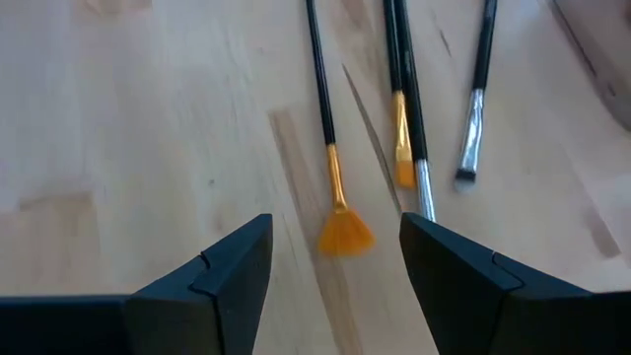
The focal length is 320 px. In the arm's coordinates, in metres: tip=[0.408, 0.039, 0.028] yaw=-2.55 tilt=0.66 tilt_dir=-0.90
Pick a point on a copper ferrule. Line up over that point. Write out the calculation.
Copper ferrule: pixel (340, 206)
Going straight down, the gripper lands at: (343, 239)
Error right in the image ≈ -0.001 m
Error up in the image ≈ 0.015 m
Image right, in the arm's axes = (cos(yaw), sin(yaw)) = (cos(-2.55), sin(-2.55)) = (-0.830, -0.558)
Image up, in the arm's axes = (-sin(yaw), cos(yaw)) = (0.558, -0.830)
Move = error right · image right + error up · image up = -0.001 · (-0.830, -0.558) + 0.015 · (0.558, -0.830) = (0.009, -0.012) m
Goal = tip + move = (0.408, 0.039) + (0.009, -0.012) = (0.417, 0.027) m
Length of the move = √(0.009² + (-0.012)²) = 0.015 m
Lined up before the move (within 0.02 m)? 0.015 < 0.02, so yes
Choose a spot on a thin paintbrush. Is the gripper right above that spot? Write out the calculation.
Thin paintbrush: pixel (410, 84)
Going straight down, the gripper lands at: (343, 239)
Error right in the image ≈ 0.035 m
Error up in the image ≈ 0.074 m
Image right, in the arm's axes = (cos(yaw), sin(yaw)) = (cos(-2.55), sin(-2.55)) = (-0.830, -0.558)
Image up, in the arm's axes = (-sin(yaw), cos(yaw)) = (0.558, -0.830)
Move = error right · image right + error up · image up = 0.035 · (-0.830, -0.558) + 0.074 · (0.558, -0.830) = (0.012, -0.081) m
Goal = tip + move = (0.408, 0.039) + (0.012, -0.081) = (0.420, -0.042) m
Length of the move = √(0.012² + (-0.081)²) = 0.082 m
Lined up (within 0.02 m)? 0.082 ≥ 0.02, so no
